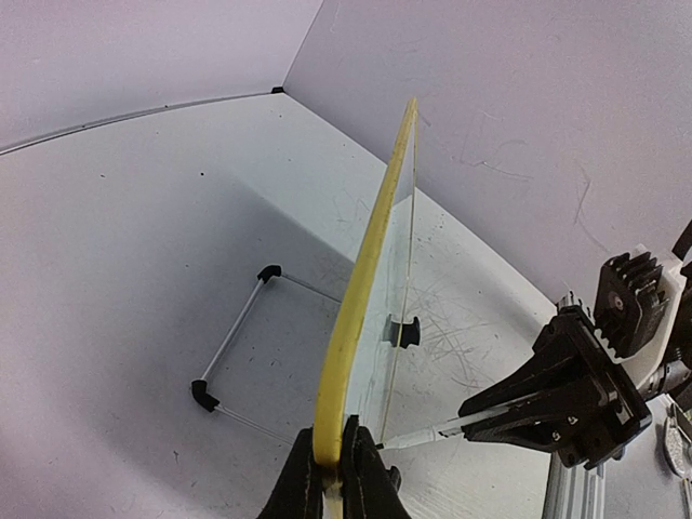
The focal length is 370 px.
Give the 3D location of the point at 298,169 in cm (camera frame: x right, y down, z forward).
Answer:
(-5.6, -12.2, 52.8)

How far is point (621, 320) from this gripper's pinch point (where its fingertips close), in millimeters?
149

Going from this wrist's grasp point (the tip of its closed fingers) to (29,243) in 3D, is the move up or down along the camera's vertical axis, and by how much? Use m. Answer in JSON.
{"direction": "up", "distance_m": 0.060}

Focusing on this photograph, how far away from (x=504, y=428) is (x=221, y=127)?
522mm

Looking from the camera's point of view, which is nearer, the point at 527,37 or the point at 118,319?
the point at 118,319

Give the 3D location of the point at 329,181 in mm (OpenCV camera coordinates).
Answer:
(-12, -107, 543)

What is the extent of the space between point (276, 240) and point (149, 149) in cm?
20.5

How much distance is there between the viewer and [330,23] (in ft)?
2.137

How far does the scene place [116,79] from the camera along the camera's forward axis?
41.5 cm

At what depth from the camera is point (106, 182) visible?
13.36 inches

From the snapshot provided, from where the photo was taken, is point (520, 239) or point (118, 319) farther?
point (520, 239)

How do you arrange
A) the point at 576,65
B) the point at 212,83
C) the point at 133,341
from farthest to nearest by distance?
the point at 212,83, the point at 576,65, the point at 133,341

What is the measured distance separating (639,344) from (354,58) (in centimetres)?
68.6

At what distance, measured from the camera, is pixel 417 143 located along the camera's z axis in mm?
668

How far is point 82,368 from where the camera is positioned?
8.36 inches

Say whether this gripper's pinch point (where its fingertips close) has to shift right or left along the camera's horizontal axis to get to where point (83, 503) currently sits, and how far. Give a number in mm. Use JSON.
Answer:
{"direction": "left", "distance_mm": 157}

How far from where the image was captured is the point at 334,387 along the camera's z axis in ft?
0.238

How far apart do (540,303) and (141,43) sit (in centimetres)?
76.3

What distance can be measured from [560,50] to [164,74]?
647 millimetres

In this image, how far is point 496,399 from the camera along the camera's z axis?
18.8cm

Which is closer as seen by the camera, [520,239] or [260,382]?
[260,382]

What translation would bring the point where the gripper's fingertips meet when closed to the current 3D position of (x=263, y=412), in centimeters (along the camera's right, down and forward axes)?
(-5.7, 7.0, 16.6)

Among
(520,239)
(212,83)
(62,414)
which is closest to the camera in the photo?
(62,414)

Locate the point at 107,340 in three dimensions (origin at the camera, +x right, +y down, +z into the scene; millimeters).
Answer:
(-174, 66, 237)

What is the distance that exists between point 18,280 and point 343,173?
472mm

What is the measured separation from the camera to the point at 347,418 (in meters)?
0.082

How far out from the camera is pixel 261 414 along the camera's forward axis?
25.7cm
